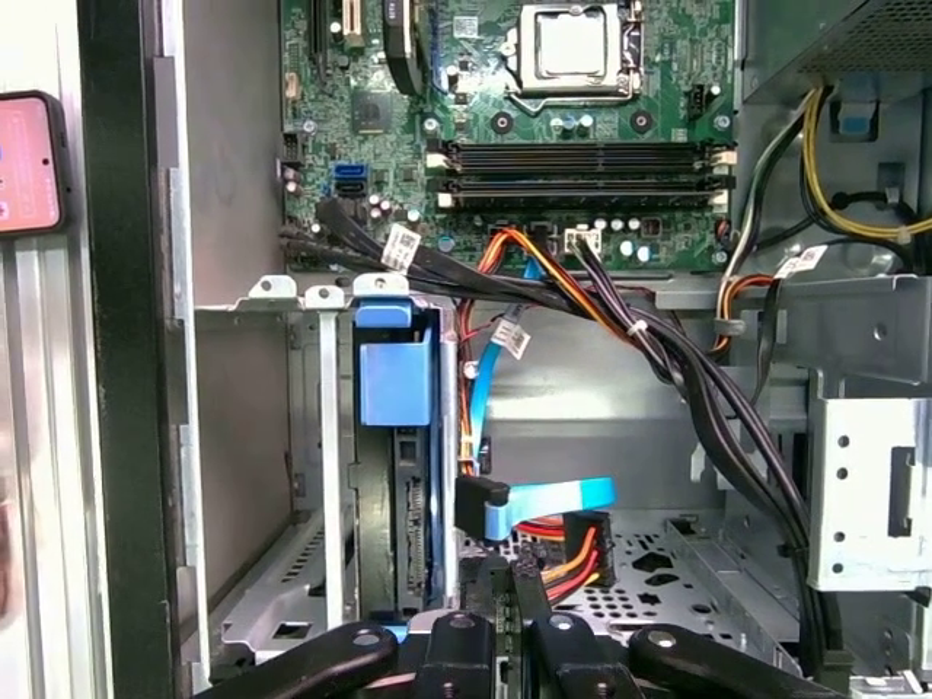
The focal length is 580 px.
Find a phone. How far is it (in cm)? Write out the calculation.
Location: (31, 115)
Opposite edges: (33, 92), (33, 233)
Apparent span = 233 - 92 = 141 px
Actual span ~ 7.8 cm
Depth = focal length * actual span / apparent span = 580 * 7.8 / 141 = 32.1 cm
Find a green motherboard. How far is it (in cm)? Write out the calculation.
Location: (351, 120)
Opposite edges: (284, 136), (731, 136)
Apparent span = 731 - 284 = 447 px
Actual span ~ 24.1 cm
Depth = focal length * actual span / apparent span = 580 * 24.1 / 447 = 31.3 cm
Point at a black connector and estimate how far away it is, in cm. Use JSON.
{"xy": [577, 523], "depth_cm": 18.7}
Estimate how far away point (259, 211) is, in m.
0.28
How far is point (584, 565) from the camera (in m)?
0.18
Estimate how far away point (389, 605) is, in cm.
19.1
